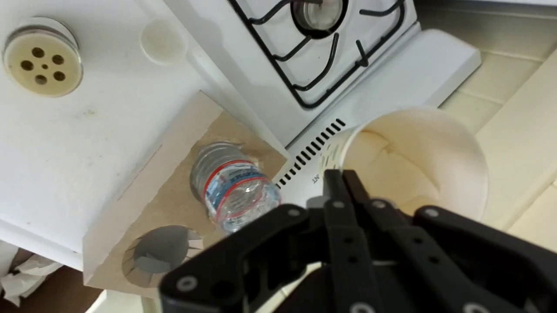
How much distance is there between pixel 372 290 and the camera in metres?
0.074

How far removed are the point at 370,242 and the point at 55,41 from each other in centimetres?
21.6

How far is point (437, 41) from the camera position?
51.5cm

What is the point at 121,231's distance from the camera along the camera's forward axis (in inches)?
12.28

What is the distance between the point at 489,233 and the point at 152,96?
327mm

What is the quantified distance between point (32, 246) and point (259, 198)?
10.62 inches

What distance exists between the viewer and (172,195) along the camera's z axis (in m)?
0.316

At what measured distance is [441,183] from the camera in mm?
206

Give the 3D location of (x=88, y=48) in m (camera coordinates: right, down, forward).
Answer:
(-0.178, -0.102, 0.297)

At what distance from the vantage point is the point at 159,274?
0.354m

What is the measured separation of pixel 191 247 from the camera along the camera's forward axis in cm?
36.1

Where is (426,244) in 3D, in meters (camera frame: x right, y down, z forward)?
(0.043, 0.026, 0.095)

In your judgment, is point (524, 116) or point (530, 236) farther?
point (524, 116)

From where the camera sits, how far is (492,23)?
0.532 m

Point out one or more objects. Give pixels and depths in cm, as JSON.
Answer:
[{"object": "white worktop", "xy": [122, 108], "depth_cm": 33.4}, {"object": "cupholder", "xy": [167, 204], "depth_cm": 31.6}, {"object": "bottle", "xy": [237, 187], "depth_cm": 27.4}, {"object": "stove burner", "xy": [321, 15], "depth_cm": 45.4}, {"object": "coffee cup", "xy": [417, 152], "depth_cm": 21.1}, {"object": "shaker jar", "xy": [43, 60], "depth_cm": 20.0}]

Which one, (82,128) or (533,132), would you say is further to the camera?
(533,132)

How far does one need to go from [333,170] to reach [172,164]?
0.654 feet

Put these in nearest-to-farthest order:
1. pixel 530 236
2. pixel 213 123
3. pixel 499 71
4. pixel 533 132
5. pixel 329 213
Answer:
pixel 329 213
pixel 213 123
pixel 530 236
pixel 533 132
pixel 499 71
